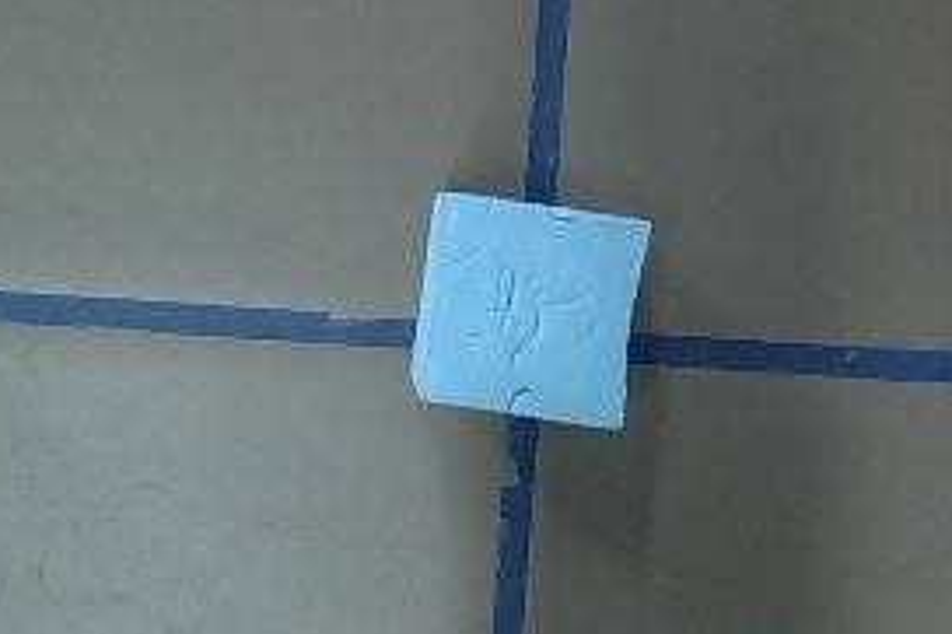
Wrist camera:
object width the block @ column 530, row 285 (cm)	5.8
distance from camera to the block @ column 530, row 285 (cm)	45.4
